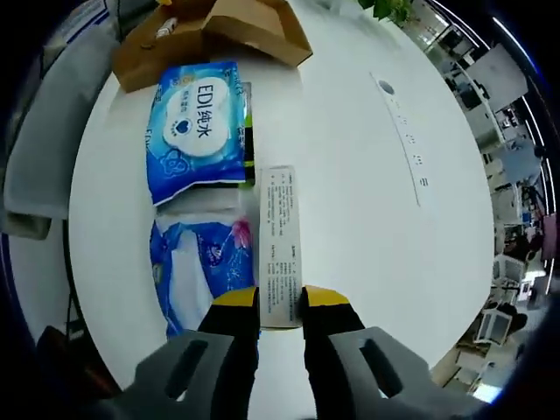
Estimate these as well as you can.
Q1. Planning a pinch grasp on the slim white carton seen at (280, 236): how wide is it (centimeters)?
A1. About 2.7 centimeters.

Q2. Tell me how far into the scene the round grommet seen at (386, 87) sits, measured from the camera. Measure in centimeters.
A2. About 28.2 centimeters.

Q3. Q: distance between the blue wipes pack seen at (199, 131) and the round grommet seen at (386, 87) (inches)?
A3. About 14.6 inches.

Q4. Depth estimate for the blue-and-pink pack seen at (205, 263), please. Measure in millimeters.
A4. About 126 millimeters.

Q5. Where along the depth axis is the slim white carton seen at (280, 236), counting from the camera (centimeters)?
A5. About 12.0 centimeters.

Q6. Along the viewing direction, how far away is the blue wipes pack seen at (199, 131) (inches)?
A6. About 6.4 inches.

